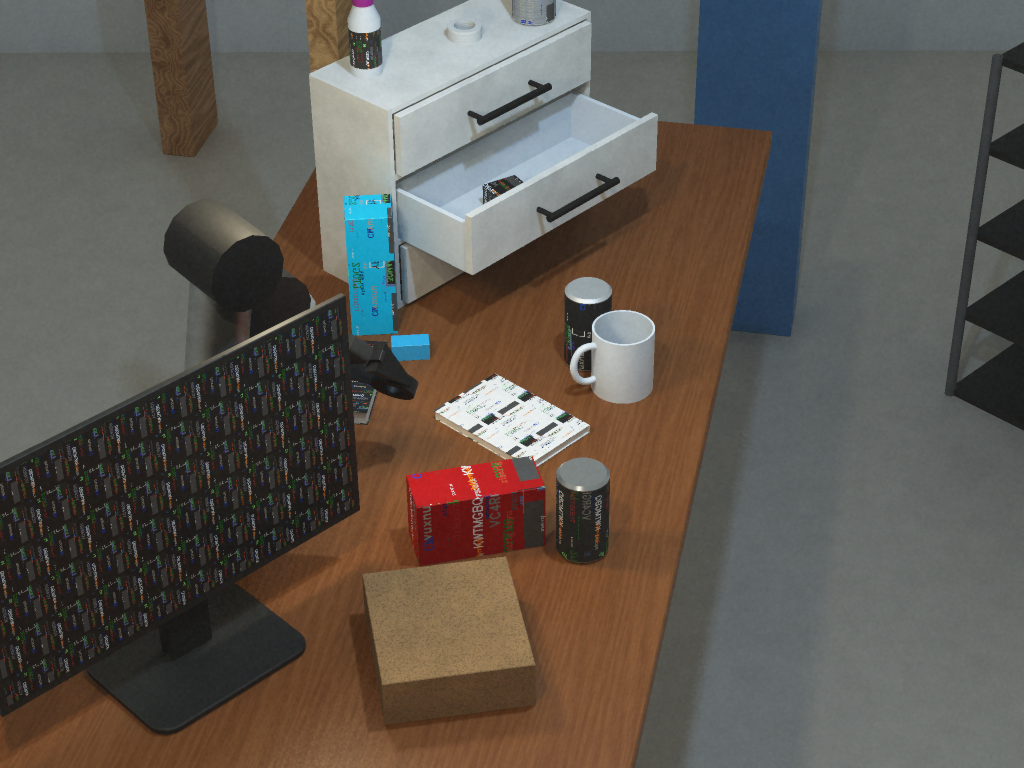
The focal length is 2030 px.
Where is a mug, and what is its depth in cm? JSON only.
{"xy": [619, 357], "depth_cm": 276.4}
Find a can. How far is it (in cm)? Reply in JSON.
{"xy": [582, 510], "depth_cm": 248.0}
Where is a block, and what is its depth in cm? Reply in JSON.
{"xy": [411, 347], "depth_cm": 288.5}
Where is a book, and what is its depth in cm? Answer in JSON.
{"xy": [511, 420], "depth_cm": 275.7}
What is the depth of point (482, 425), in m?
2.75
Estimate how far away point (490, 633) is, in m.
2.34
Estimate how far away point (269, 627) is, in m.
2.43
